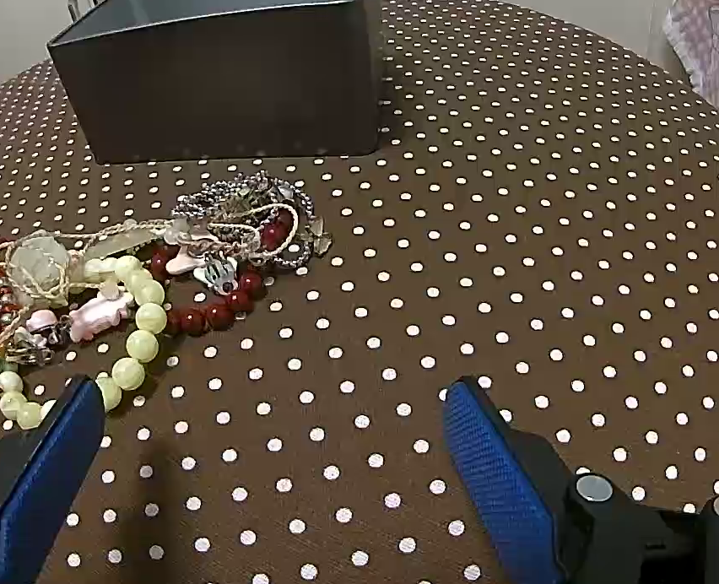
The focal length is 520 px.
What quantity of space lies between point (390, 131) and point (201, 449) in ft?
0.519

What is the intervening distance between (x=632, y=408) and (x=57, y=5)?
1.189m

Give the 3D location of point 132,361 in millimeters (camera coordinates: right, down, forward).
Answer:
(-65, 21, 142)

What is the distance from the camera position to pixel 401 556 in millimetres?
111

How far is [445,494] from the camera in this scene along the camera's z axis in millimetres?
120

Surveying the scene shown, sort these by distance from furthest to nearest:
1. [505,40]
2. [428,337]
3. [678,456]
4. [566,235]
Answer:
[505,40] > [566,235] > [428,337] > [678,456]

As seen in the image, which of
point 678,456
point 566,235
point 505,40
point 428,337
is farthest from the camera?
point 505,40

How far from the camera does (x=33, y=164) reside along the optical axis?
23.7 centimetres

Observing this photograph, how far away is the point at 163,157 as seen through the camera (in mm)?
224

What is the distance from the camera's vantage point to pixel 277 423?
0.136 meters

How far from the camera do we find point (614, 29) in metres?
0.783

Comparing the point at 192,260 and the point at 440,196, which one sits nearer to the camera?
the point at 192,260

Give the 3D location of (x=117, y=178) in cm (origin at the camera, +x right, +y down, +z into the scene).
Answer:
(-11.1, -5.2, 22.0)

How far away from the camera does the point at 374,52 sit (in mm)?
201

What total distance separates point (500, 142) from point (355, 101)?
0.066 metres

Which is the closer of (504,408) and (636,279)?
(504,408)

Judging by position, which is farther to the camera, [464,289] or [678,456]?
[464,289]

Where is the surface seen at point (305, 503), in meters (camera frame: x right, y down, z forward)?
(-0.012, 0.052, 0.121)

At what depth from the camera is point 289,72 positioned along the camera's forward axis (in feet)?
0.616

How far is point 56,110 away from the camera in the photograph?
28.1 cm

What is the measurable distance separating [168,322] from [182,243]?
0.102 feet

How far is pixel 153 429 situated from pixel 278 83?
13.6 centimetres

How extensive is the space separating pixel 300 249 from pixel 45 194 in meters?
0.140
